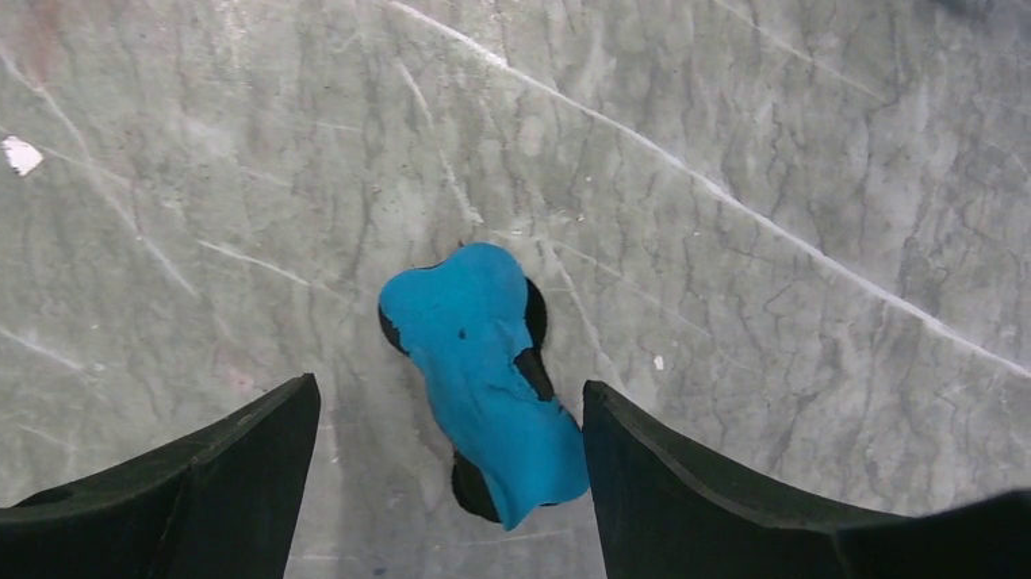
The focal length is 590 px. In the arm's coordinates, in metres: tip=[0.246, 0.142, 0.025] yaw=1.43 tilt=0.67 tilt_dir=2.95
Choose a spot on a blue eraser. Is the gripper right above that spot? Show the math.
Blue eraser: pixel (487, 368)
Going straight down, the gripper lands at: (445, 395)
Gap right in the image ≈ 0.011 m
Gap up in the image ≈ 0.008 m
Image right, in the arm's axes = (cos(yaw), sin(yaw)) = (cos(1.43), sin(1.43)) = (0.140, 0.990)
Image up, in the arm's axes = (-sin(yaw), cos(yaw)) = (-0.990, 0.140)
Move = gap right * image right + gap up * image up = 0.011 * (0.140, 0.990) + 0.008 * (-0.990, 0.140) = (-0.006, 0.012) m
Target = tip + move = (0.246, 0.142) + (-0.006, 0.012) = (0.240, 0.154) m
Length of the move = sqrt((-0.006)^2 + 0.012^2) = 0.013 m
Lined up (within 0.02 m)? 0.013 < 0.02, so yes
